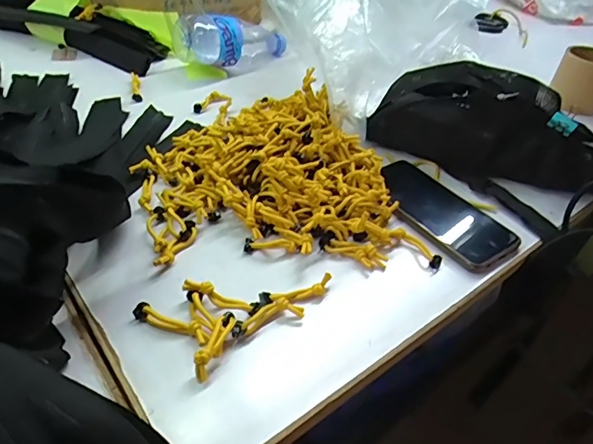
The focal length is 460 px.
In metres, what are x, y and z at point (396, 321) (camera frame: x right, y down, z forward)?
(0.081, 0.081, 0.372)

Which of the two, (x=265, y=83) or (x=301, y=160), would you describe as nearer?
(x=301, y=160)

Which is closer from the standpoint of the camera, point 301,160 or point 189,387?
point 189,387

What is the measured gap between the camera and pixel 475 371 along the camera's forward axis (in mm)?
1163

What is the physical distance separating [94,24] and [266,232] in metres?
0.467

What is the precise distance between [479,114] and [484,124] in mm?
12

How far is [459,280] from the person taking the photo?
16.31 inches

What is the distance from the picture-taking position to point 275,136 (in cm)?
48.8

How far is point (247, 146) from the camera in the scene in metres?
0.479

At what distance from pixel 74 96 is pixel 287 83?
14.05 inches

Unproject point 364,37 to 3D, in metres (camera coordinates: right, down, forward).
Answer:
(0.083, -0.224, 0.553)

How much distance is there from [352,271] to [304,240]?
0.173 feet

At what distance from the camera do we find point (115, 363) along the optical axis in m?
0.317

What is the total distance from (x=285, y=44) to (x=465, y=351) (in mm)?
870

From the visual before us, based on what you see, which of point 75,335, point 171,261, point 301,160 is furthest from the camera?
point 301,160

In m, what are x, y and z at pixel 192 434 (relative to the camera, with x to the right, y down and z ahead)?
(-0.065, 0.133, 0.285)

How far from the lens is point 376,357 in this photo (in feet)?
1.121

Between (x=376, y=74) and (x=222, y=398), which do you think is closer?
(x=222, y=398)

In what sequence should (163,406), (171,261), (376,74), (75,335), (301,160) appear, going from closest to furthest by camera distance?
(163,406), (75,335), (171,261), (301,160), (376,74)

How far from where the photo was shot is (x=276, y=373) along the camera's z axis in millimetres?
326

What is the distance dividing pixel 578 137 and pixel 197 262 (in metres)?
0.433

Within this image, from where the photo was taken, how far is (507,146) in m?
0.504

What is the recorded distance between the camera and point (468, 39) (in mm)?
863
